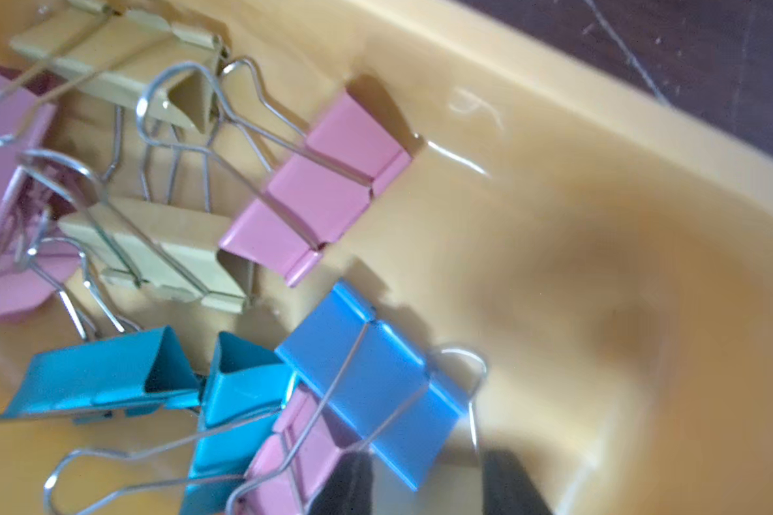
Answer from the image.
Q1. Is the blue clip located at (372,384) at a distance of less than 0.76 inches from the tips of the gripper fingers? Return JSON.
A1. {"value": false}

